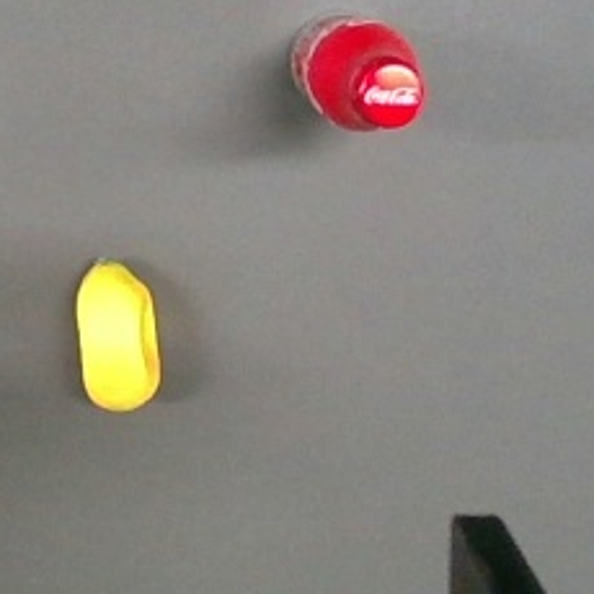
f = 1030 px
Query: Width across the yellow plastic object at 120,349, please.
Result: About 0.040 meters
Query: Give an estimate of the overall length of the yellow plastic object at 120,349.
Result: About 0.082 meters
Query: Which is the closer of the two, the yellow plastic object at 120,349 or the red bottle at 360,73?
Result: The red bottle
